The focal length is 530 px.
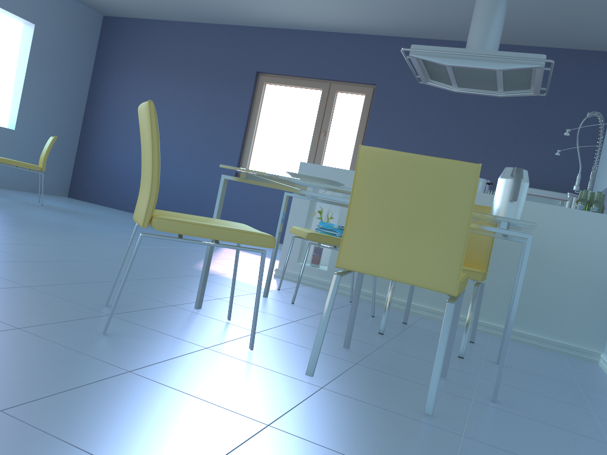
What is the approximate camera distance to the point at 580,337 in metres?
2.87

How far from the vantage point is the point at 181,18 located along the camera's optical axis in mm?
6490

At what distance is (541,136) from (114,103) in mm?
5196

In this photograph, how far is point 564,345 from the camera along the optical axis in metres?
2.88

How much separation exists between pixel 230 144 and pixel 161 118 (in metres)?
1.07

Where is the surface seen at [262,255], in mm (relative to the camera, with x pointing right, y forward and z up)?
(-129, 1668, -89)

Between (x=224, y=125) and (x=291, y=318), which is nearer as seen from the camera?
(x=291, y=318)

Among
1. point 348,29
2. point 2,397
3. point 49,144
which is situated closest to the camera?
point 2,397

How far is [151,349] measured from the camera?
1.50m

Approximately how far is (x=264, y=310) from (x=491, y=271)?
4.72ft

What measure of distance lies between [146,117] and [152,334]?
0.67 metres

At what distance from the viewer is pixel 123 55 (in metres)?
6.93

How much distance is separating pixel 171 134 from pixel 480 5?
4264mm

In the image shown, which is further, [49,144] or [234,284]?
[49,144]

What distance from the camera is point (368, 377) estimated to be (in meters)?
1.67

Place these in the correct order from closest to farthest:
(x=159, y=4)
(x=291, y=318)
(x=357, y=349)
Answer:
(x=357, y=349), (x=291, y=318), (x=159, y=4)

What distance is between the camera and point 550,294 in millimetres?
2935

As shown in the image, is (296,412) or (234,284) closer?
(296,412)

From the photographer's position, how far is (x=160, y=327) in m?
1.75

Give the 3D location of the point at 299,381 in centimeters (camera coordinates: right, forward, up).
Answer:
(-1, 149, -44)

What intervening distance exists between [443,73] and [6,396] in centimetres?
323

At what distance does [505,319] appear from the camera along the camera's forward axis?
119 inches

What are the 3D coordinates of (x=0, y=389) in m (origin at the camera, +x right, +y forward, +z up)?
(-0.61, 1.05, -0.33)
